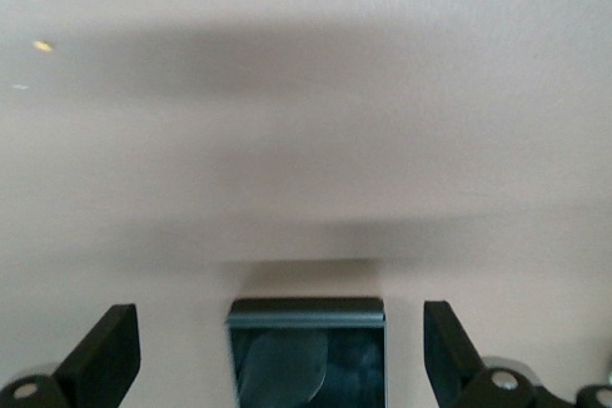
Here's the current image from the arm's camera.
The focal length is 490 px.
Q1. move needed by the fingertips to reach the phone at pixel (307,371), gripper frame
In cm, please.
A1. I'd say 0.9 cm right, 5.8 cm down and 5.6 cm forward.

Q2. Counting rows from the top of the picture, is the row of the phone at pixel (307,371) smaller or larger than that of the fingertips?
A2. The row number is larger for the phone at pixel (307,371).

